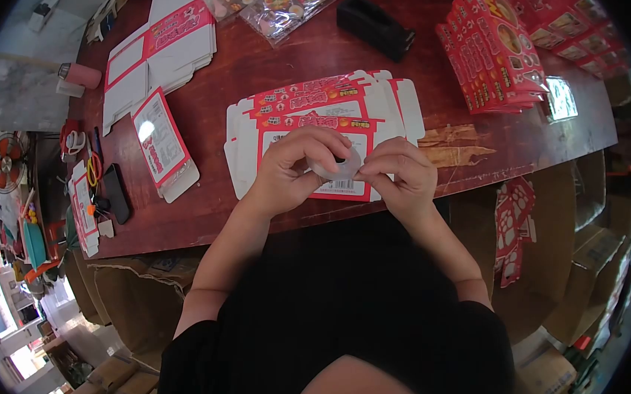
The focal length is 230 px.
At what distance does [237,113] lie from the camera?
1.326 feet

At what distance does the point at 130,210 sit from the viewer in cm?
45.7

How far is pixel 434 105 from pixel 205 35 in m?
0.513

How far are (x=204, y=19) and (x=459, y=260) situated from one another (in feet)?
2.310

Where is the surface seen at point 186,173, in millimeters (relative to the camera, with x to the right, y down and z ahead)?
(-263, -48, 413)

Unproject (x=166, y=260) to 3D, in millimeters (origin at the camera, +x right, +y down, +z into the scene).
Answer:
(-421, 180, 531)

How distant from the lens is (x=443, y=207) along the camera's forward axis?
78.9 centimetres

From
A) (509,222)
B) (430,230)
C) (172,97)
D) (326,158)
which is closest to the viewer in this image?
(326,158)

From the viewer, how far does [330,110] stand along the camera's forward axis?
14.97 inches

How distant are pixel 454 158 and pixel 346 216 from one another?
240 mm

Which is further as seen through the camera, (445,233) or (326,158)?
(445,233)

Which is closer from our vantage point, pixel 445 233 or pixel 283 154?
pixel 283 154

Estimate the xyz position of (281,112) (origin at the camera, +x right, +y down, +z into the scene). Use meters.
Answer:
(-0.061, -0.151, 0.388)

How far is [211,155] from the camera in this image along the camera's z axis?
0.422 meters

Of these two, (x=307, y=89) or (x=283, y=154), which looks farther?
(x=307, y=89)

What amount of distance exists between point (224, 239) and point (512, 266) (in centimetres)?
129.7

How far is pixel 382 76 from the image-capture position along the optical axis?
14.63 inches

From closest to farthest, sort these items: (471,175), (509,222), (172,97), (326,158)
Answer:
(326,158) < (471,175) < (172,97) < (509,222)

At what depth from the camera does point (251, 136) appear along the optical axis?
40.0 cm

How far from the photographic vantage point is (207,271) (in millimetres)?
295

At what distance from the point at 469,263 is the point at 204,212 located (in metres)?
0.502

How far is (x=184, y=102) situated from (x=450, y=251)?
0.576 metres

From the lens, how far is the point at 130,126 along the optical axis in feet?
1.429
